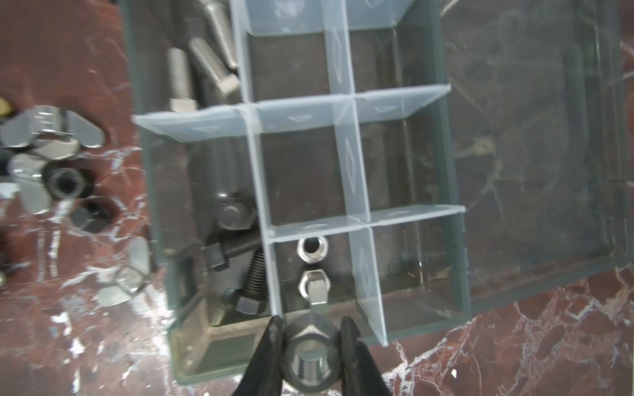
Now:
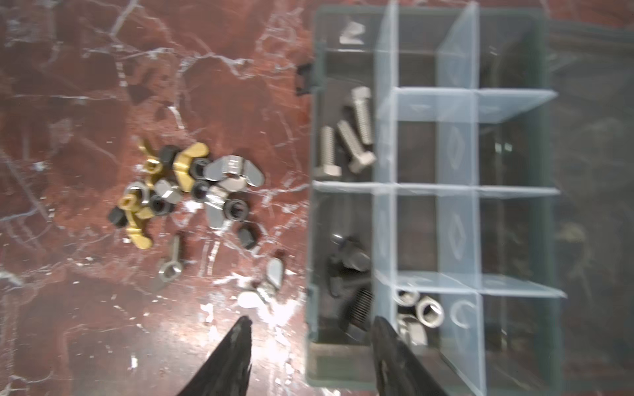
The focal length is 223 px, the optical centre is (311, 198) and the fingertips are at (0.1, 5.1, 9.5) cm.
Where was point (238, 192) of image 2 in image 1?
[70, 159]
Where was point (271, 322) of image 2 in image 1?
[153, 315]
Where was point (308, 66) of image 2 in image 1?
out of view
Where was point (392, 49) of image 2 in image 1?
out of view
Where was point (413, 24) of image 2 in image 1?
out of view
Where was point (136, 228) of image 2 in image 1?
out of view
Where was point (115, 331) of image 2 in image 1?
out of view
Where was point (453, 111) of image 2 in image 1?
[329, 8]
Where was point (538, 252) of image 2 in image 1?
[441, 169]
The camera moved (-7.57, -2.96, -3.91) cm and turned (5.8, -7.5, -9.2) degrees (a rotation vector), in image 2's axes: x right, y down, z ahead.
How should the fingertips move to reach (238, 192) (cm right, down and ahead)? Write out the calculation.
In image 1: (70, 159)
Lens distortion: small
Corrected for the turn = (70, 159) rotated by (-5.8, 7.5, 9.2) degrees = (135, 154)
Shift in x = 135 - 238 = -103 px
Pixels from centre = 135 - 311 = -176 px
Depth = (focal length × move right - pixels from centre × move ahead) / shift = (223 × (-7.57) - (-176) × (-3.91)) / (-103) = (-1688.11 - 688.16) / (-103) = -2376.27 / (-103) = 23.1 cm
Right of the camera = (x - centre x) × depth / focal length = (238 - 311) × 23.1 / 223 = -7.6 cm
Down from the camera = (y - centre y) × depth / focal length = (192 - 198) × 23.1 / 223 = -0.6 cm
From the fingertips = (right, down, depth) - fingertips = (-7.6, -0.6, 23.1) - (0.1, 5.1, 9.5) = (-7.7, -5.7, 13.6) cm
Between the fingers? no
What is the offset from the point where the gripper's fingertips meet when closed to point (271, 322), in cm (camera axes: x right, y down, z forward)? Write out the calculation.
In image 1: (153, 315)
Lens distortion: small
Corrected for the turn = (153, 315) rotated by (-5.8, 7.5, 9.2) degrees = (169, 309)
Shift in x = 169 - 271 = -102 px
Pixels from centre = 169 - 311 = -142 px
Depth = (focal length × move right - pixels from centre × move ahead) / shift = (223 × (-7.57) - (-142) × (-3.91)) / (-102) = (-1688.11 - 555.22) / (-102) = -2243.33 / (-102) = 22.0 cm
Right of the camera ≈ -3.9 cm
Down from the camera ≈ 11.4 cm
From the fingertips = (right, down, depth) - fingertips = (-3.9, 11.4, 22.0) - (0.1, 5.1, 9.5) = (-4.0, 6.3, 12.5) cm
Between the fingers? no
